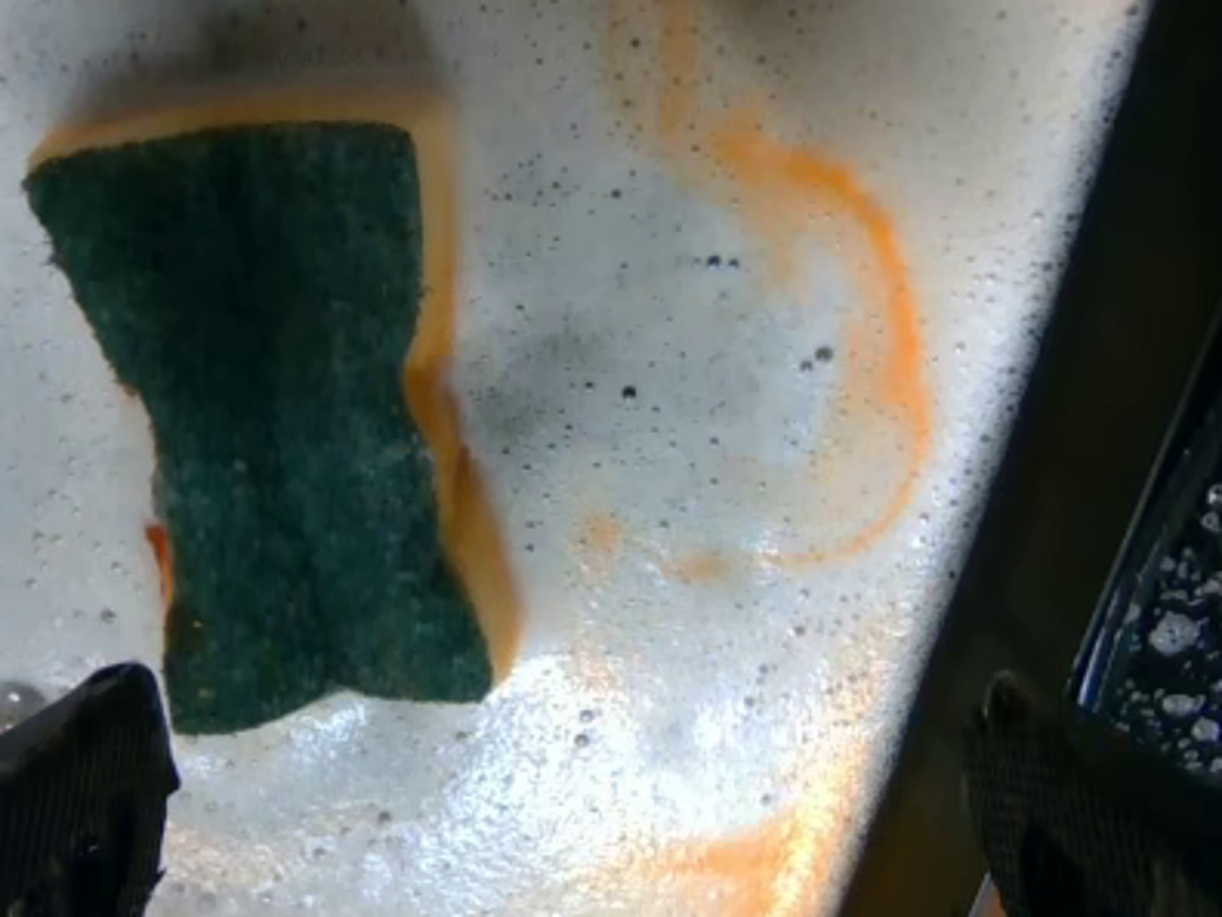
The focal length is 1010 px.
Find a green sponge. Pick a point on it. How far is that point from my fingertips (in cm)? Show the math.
Where the fingertips would meet: at (558, 724), depth: about 9.5 cm
Green sponge: at (282, 415), depth: about 13.7 cm
Ahead = object depth - fingertip depth = 13.7 - 9.5 = 4.2 cm
Right of the fingertips: about -3.8 cm
Down from the fingertips: about -2.7 cm
Distance = sqrt(ahead^2 + right^2 + down^2) = sqrt(4.2^2 + (-3.8)^2 + (-2.7)^2) = 6.3 cm
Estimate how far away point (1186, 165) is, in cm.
16.6
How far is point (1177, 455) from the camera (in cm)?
17.6
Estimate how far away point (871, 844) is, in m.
0.20
